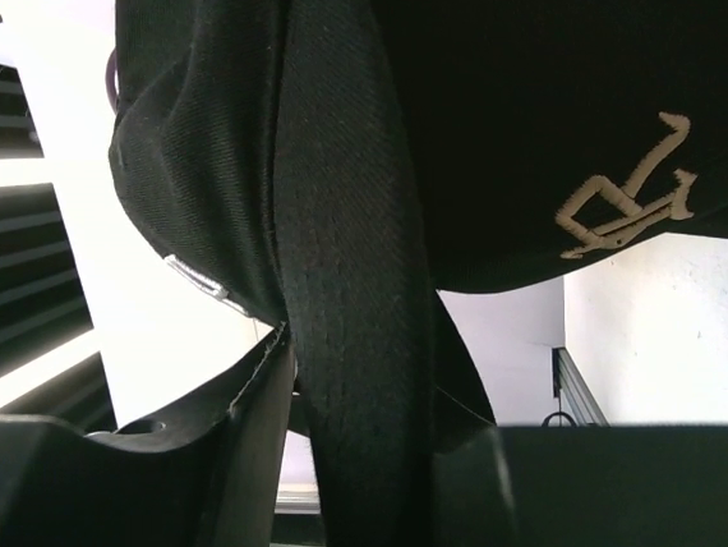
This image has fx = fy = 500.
[request] Please report the distance between the lens and the point at x=92, y=340. Use cm. Just the number.
[reply] 259.0
[request] I need to know which is nearer the camera, the point at x=561, y=221 or the point at x=121, y=322.
[reply] point at x=561, y=221
[request] Please report the distance between the lens and the point at x=280, y=350. Use cm. Just the number.
[reply] 12.0
[request] Which is more close to camera, the point at x=396, y=386 or the point at x=515, y=102?
[reply] point at x=396, y=386
[request] Quick one: depth of the point at x=438, y=127 in cm? Just the number.
[reply] 13.1
[request] Q: distance between the point at x=121, y=322 and the point at x=438, y=127 in cm? Just the number.
[reply] 103.9
